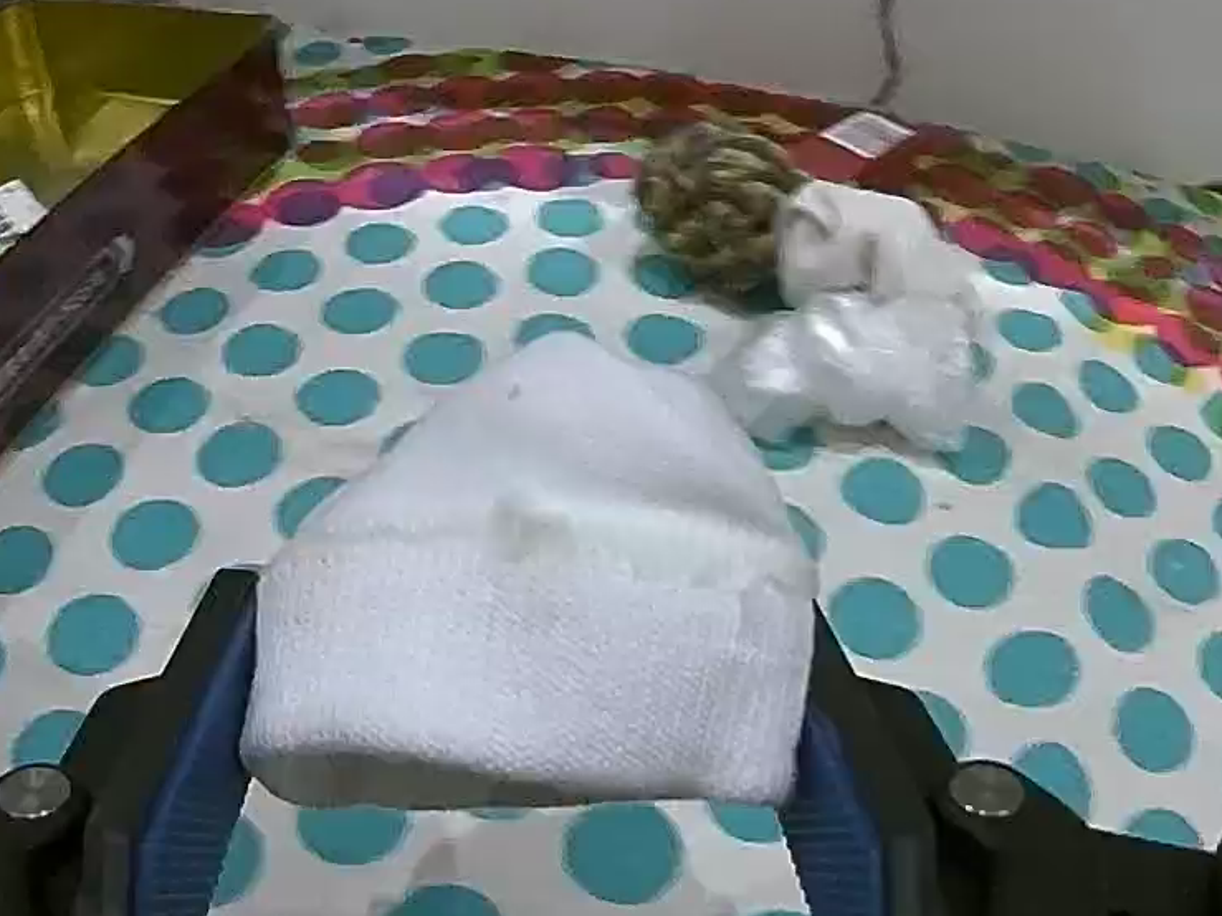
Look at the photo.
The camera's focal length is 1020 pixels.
What is the Euclidean distance between the crumpled white wad at (862, 313) and the white knitted hat at (538, 619)? Round it.
=> about 0.22 m
Range to the crumpled white wad at (862, 313)? Round it.
=> about 0.27 m
will need to grip the white knitted hat at (538, 619), how wide is it
Round it.
=> about 0.05 m
